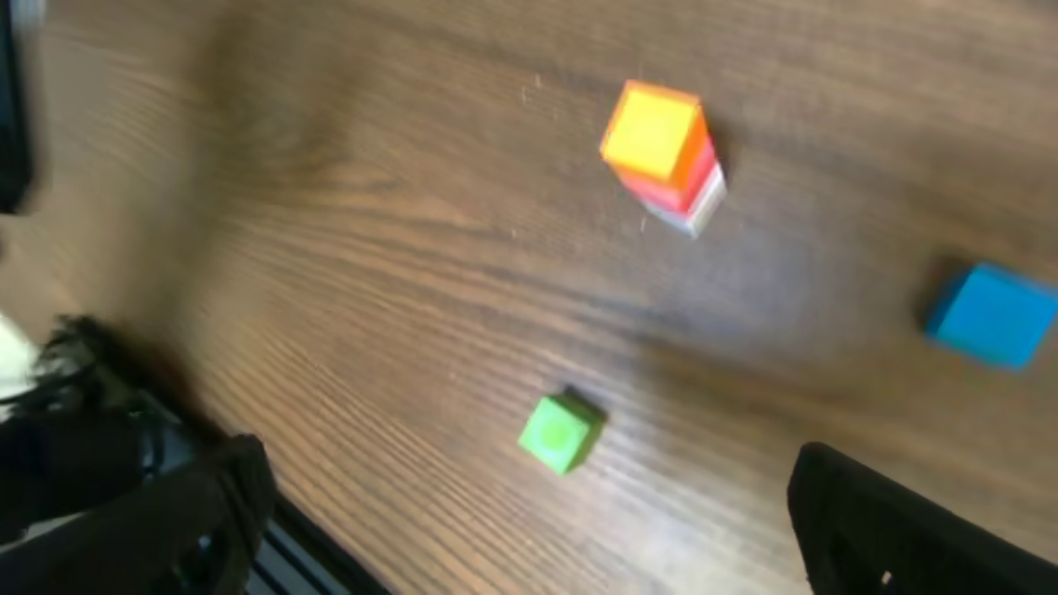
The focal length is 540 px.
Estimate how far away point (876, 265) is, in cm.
21.7
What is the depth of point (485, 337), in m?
0.29
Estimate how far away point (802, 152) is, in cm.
23.2
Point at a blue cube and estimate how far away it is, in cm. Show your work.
Position in the image: (989, 314)
Endpoints: (976, 355), (1011, 273)
Apparent size = √((1011 − 976)² + (355 − 273)²) = 89 px
True size ≈ 3.0 cm
Distance from the camera = focal length × true size ÷ apparent size = 540 × 3.0 ÷ 89 = 18.2 cm
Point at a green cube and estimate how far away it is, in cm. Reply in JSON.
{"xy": [559, 432], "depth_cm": 23.6}
